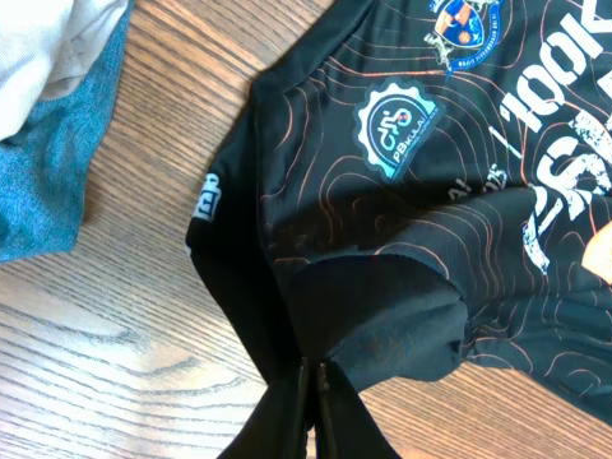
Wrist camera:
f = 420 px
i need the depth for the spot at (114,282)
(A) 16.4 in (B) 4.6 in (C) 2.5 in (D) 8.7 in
(D)
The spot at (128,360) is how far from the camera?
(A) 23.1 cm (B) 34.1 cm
(A)
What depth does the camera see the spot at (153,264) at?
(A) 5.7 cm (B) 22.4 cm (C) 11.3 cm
(B)
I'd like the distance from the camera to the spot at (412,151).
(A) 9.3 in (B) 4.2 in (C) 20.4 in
(A)
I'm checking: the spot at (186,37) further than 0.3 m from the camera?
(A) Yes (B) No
(B)
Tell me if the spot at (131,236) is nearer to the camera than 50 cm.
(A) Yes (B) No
(A)
